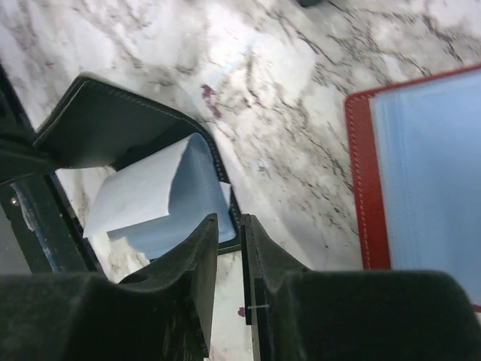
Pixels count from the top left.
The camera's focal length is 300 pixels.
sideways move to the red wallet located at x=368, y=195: right 7 cm
